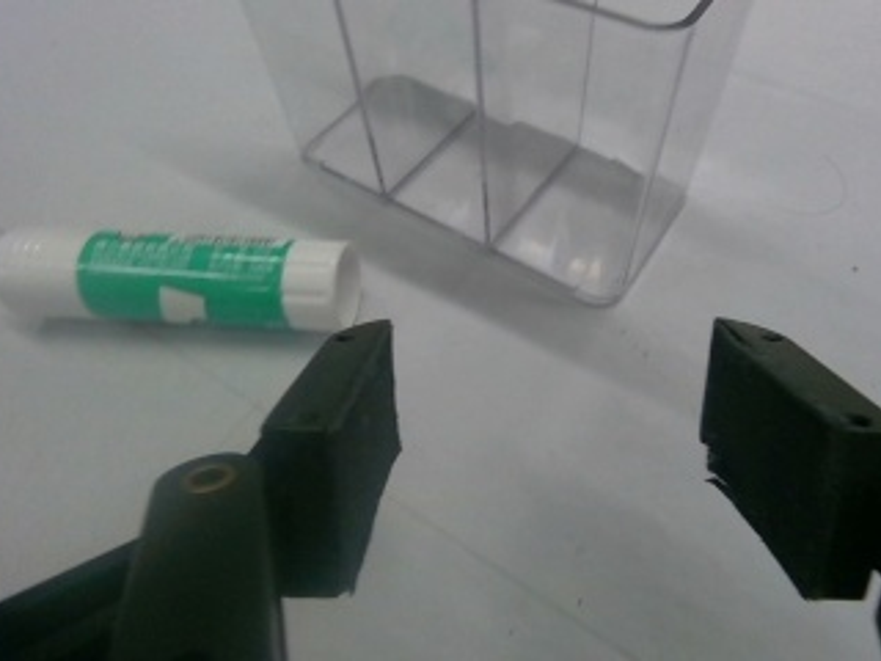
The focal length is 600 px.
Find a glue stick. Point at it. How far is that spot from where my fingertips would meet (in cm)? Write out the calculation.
Where the fingertips would meet: at (544, 364), depth: about 11.2 cm
Glue stick: at (70, 274), depth: about 15.8 cm
Forward = object depth - fingertip depth = 15.8 - 11.2 = 4.6 cm
Right of the fingertips: about -12.3 cm
Down from the fingertips: about -2.1 cm
Total distance = sqrt(forward^2 + right^2 + down^2) = sqrt(4.6^2 + (-12.3)^2 + (-2.1)^2) = 13.3 cm
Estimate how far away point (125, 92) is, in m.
0.238
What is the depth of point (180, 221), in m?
0.200
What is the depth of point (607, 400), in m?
0.162
